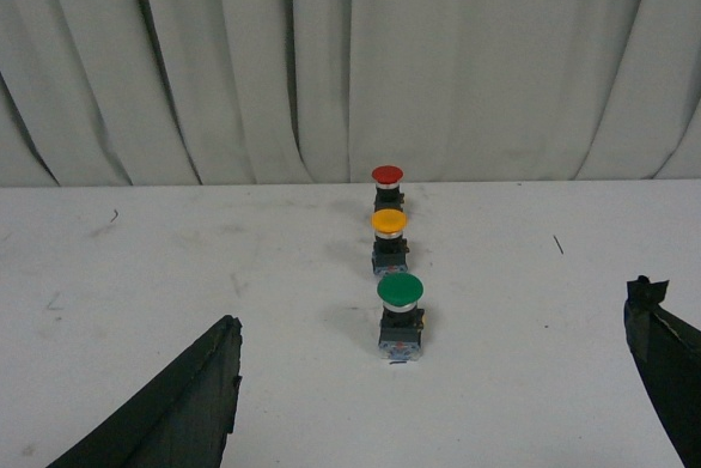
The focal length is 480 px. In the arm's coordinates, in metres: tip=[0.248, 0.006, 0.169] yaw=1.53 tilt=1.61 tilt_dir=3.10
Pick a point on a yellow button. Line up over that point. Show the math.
Yellow button: at (389, 238)
Going straight down, the gripper lands: below the picture
Offset right in the picture ≈ -0.001 m
Offset up in the picture ≈ 0.340 m
Picture right, in the arm's axes = (cos(yaw), sin(yaw)) = (cos(1.53), sin(1.53)) = (0.041, 0.999)
Picture up, in the arm's axes = (-sin(yaw), cos(yaw)) = (-0.999, 0.041)
Move = offset right · picture right + offset up · picture up = -0.001 · (0.041, 0.999) + 0.340 · (-0.999, 0.041) = (-0.340, 0.013) m
Goal = tip + move = (0.248, 0.006) + (-0.340, 0.013) = (-0.092, 0.019) m
Length of the move = √((-0.340)² + 0.013²) = 0.340 m
Lined up already (within 0.02 m)? 0.340 ≥ 0.02, so no
